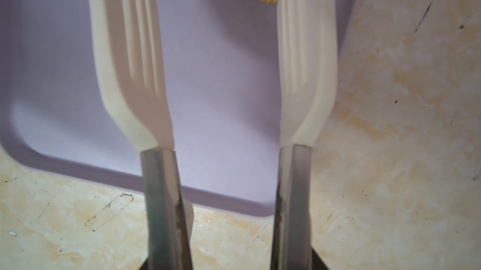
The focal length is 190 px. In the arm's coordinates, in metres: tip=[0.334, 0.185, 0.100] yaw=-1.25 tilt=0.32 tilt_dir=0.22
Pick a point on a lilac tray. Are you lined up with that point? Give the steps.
Lilac tray: pixel (57, 133)
Where the gripper would land: (223, 166)
Gap right in the picture ≈ -0.149 m
Gap up in the picture ≈ 0.031 m
Picture right, in the arm's axes = (cos(yaw), sin(yaw)) = (cos(-1.25), sin(-1.25)) = (0.315, -0.949)
Picture up, in the arm's axes = (-sin(yaw), cos(yaw)) = (0.949, 0.315)
Move = gap right × picture right + gap up × picture up = -0.149 × (0.315, -0.949) + 0.031 × (0.949, 0.315) = (-0.018, 0.151) m
Goal = tip + move = (0.334, 0.185) + (-0.018, 0.151) = (0.316, 0.336) m
Length of the move = √((-0.018)² + 0.151²) = 0.152 m
Lined up (within 0.02 m)? 0.152 ≥ 0.02, so no
